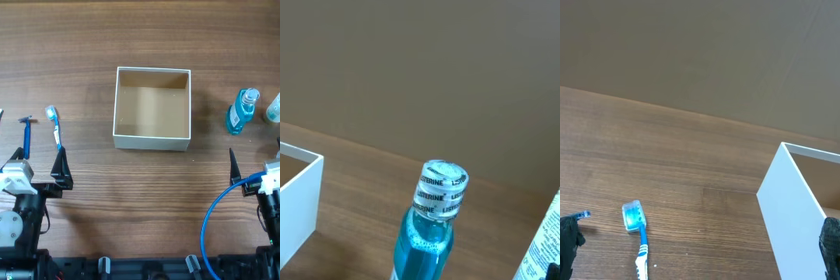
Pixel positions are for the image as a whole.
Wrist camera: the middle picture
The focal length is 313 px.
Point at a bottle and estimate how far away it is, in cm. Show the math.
Location: (429, 250)
Endpoints: (395, 244), (447, 260)
Apparent span = sqrt((447 - 395)^2 + (260 - 244)^2) = 54 px
Actual span: about 3.6 cm
Distance = focal length * actual span / apparent span = 313 * 3.6 / 54 = 20.9 cm
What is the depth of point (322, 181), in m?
0.487
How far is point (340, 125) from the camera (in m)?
0.635
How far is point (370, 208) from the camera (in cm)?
45.1
